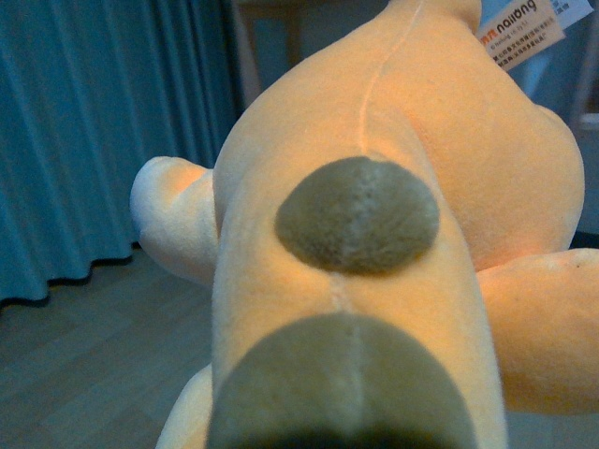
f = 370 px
Query: Estimate the distance from the camera to the surface at (518, 373). [inches]
Result: approx. 3 inches
Query: Estimate the distance from the camera to the surface at (182, 260). [inches]
Result: approx. 5 inches
Query: Estimate the distance from the camera to the surface at (383, 93). [inches]
Result: approx. 4 inches
Query: Estimate the distance from the camera to the surface at (558, 240). [inches]
Result: approx. 4 inches
Query: Estimate the distance from the camera to the surface at (9, 139). [inches]
Result: approx. 42 inches
